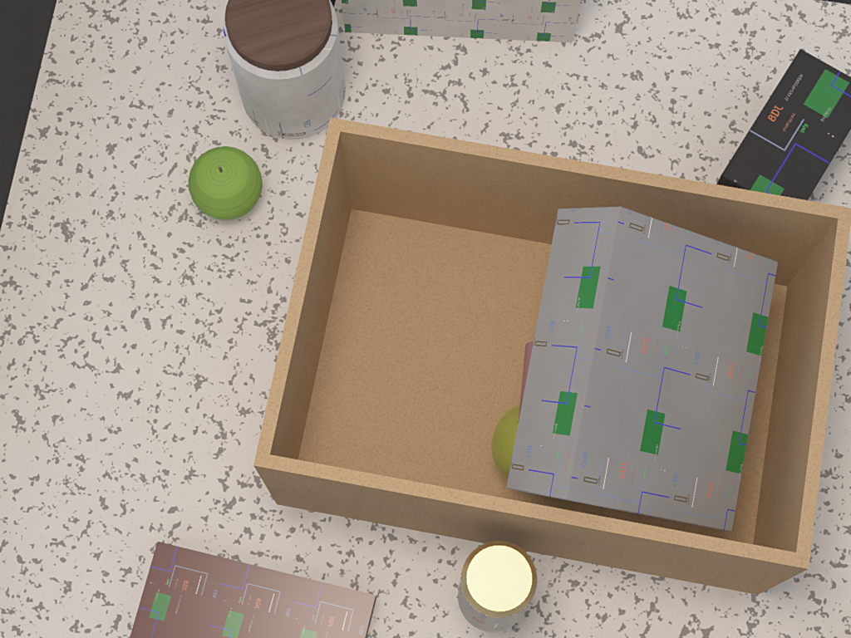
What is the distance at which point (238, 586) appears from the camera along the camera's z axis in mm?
1205

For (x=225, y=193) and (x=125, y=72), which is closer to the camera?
(x=225, y=193)

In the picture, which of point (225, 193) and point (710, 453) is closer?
point (710, 453)

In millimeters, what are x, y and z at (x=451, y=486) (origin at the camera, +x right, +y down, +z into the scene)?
(21, 131, 1245)

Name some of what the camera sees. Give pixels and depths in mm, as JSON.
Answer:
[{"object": "jar", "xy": [286, 63], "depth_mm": 1188}]

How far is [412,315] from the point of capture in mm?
1283

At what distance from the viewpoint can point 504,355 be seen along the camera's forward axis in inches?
50.13

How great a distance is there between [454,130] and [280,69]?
0.19 m

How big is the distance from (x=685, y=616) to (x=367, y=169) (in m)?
0.42

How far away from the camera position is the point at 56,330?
4.210 ft

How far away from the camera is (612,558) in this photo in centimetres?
118.4

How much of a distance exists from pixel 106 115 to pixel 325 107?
0.632ft

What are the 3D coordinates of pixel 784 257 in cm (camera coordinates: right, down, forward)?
(27.7, -4.8, 122.4)

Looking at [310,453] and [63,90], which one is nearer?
[310,453]

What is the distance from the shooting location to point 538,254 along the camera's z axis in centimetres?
129.6

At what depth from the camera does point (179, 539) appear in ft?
4.06

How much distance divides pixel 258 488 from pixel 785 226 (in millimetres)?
452

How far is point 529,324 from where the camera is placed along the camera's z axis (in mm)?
1280
